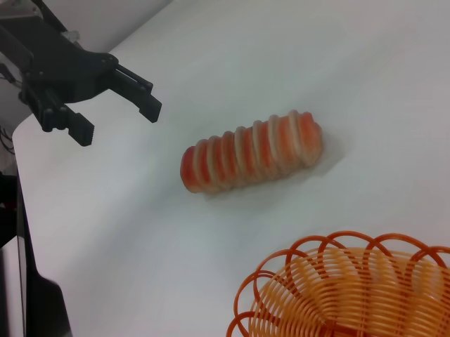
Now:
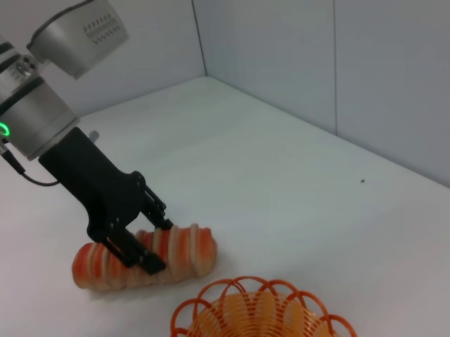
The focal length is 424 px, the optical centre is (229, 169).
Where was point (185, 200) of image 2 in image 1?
[274, 88]
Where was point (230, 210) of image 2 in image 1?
[325, 89]
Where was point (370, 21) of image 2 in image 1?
out of view
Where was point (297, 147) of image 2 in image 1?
out of view
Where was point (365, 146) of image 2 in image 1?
out of view
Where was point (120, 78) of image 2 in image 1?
out of view
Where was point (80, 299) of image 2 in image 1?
[196, 204]
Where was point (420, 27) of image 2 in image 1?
out of view
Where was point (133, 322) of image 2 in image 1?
[251, 218]
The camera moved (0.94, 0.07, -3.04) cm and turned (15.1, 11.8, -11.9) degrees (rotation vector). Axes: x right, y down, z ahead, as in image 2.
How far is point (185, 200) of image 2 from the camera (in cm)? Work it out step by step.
Match in image 1: (274, 88)
Lens distortion: small
Corrected for the turn = (274, 88) rotated by (-15.1, -11.8, 11.9) degrees = (190, 202)
Disparity in x = 190 - 185 = 5 px, too small to triangulate
Estimated depth: about 59.1 cm
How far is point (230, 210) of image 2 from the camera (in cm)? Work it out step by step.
Match in image 1: (325, 89)
Lens distortion: small
Corrected for the turn = (325, 89) rotated by (-15.1, -11.8, 11.9) degrees = (238, 214)
Disparity in x = 238 - 230 = 8 px, too small to triangulate
Estimated depth: about 55.4 cm
